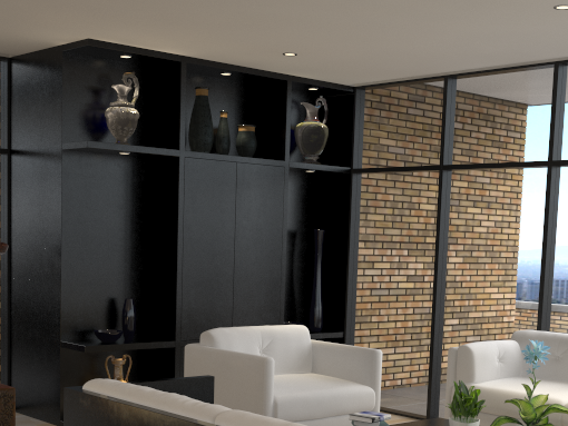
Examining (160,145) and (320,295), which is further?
(320,295)

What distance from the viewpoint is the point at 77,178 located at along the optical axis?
721 cm

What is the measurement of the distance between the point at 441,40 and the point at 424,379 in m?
2.80

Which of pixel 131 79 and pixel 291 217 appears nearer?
pixel 131 79

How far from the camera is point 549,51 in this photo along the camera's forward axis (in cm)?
681

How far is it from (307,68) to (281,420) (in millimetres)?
4756

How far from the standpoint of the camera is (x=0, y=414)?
271 inches

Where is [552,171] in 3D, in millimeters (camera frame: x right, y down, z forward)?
(1912, -284, 7113)

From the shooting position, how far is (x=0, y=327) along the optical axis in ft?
25.3

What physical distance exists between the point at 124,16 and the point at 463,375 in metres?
3.13

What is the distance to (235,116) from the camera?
819 centimetres

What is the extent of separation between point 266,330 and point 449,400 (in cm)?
133

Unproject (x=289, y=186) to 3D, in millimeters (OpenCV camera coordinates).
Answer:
(43, -221, 8583)

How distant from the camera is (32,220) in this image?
7.44 metres

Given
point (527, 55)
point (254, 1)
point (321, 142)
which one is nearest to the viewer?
point (254, 1)

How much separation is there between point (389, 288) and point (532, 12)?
3124mm

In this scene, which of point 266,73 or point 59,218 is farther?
point 266,73

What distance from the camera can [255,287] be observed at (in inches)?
310

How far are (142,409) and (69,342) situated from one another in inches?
133

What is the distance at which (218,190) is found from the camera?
25.0 feet

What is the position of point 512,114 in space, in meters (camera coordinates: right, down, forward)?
(1.69, -0.72, 7.45)

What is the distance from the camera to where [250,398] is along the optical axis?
225 inches

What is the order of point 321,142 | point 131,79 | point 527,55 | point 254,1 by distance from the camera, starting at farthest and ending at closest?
point 321,142 → point 131,79 → point 527,55 → point 254,1
